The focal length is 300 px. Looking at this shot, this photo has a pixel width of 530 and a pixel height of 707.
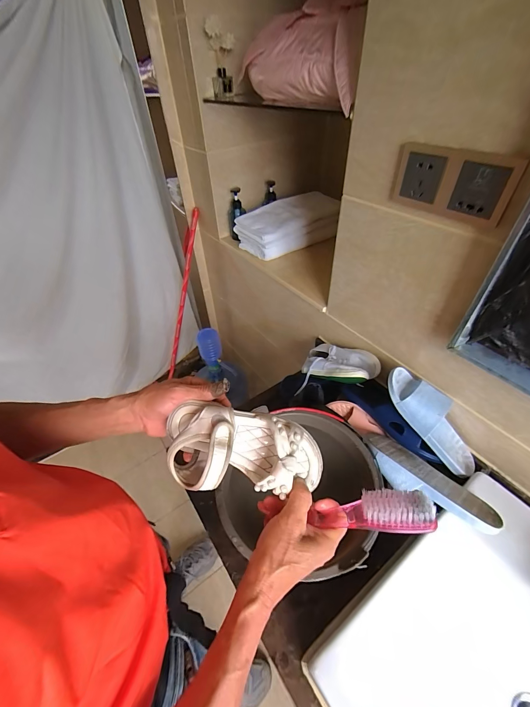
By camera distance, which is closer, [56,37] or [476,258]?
[476,258]

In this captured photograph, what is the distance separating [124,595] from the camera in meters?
0.27

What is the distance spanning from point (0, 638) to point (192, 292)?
148.2cm

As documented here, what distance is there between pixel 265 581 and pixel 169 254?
1261 millimetres

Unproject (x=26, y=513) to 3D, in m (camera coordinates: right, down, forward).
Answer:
(-0.166, 0.111, 0.206)

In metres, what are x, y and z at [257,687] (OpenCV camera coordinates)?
(-0.021, 0.977, 0.866)

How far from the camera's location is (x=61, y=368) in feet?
3.87

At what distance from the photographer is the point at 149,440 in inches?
58.76

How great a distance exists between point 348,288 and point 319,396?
10.61 inches

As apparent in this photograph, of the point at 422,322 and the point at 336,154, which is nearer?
the point at 422,322

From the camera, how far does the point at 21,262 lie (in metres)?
1.07

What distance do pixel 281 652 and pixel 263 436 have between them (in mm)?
394

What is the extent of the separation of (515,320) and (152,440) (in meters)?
1.49

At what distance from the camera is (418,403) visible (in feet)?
1.89

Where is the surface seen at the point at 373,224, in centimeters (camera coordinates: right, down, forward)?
(21.9, -26.1, 59.6)

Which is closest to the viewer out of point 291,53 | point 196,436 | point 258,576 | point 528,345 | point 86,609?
point 86,609

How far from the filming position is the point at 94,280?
1180 millimetres

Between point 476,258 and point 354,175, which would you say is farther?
point 354,175

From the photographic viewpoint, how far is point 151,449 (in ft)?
4.83

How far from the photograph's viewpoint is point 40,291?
3.684 ft

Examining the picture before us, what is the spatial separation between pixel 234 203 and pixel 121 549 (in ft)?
3.57

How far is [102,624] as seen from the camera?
0.24 metres

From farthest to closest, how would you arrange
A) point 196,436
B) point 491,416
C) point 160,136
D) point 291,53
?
point 160,136
point 291,53
point 491,416
point 196,436
